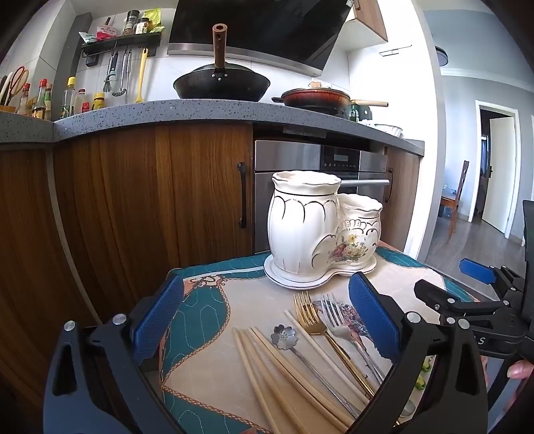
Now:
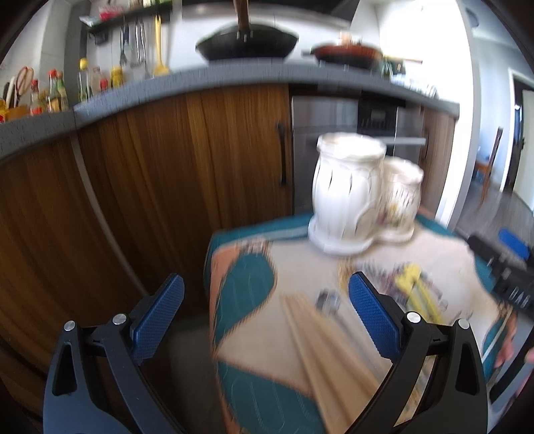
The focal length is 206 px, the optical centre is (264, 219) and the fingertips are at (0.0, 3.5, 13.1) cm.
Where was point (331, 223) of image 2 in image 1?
[286, 256]
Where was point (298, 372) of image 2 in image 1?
[252, 407]
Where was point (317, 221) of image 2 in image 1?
[273, 256]
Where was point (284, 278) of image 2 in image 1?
[238, 312]
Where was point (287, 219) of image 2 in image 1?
[245, 258]
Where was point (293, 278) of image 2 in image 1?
[247, 313]
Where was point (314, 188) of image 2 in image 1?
[269, 222]
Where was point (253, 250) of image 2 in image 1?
[207, 285]
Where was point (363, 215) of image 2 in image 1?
[319, 248]
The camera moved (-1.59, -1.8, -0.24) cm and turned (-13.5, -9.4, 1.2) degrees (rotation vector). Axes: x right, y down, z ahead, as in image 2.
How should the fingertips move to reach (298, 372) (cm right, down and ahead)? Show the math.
Match in image 1: (252, 407)
Lens distortion: too large to triangulate
Depth ≈ 15.1 cm
Right of the camera ≈ 3.1 cm
Down from the camera ≈ 14.3 cm
Offset = (right, down, depth) − fingertips = (3.1, 14.3, 15.1) − (0.0, 3.5, 13.1) = (3.1, 10.8, 2.0) cm
Between the fingers? no
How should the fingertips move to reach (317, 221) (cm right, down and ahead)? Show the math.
Match in image 1: (273, 256)
Lens distortion: small
Corrected for the turn = (273, 256) rotated by (13.5, 9.4, -1.2) degrees = (307, 207)
Parallax in y = 207 − 221 = -14 px
Pixels from centre = 207 − 219 = -12 px
Depth = (focal length × move down − pixels from centre × move ahead) ÷ parallax = (206 × (-1.8) − (-12) × (-0.24)) ÷ (-14) = (-370.8 − 2.88) ÷ (-14) = -373.68 ÷ (-14) = 26.7 cm
Right of the camera ≈ 7.1 cm
Down from the camera ≈ 0.3 cm
Offset = (right, down, depth) − fingertips = (7.1, 0.3, 26.7) − (0.0, 3.5, 13.1) = (7.1, -3.2, 13.6) cm
Between the fingers? no
